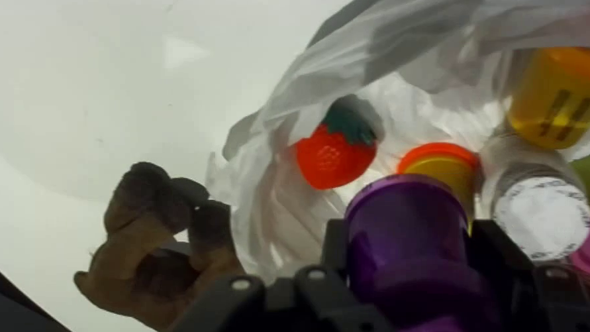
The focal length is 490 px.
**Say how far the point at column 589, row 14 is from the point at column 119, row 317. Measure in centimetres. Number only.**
47.9

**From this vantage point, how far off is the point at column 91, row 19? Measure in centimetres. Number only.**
27.8

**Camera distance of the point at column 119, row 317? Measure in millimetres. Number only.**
499

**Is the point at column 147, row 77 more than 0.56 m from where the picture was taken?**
No

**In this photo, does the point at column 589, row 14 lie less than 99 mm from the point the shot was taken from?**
No

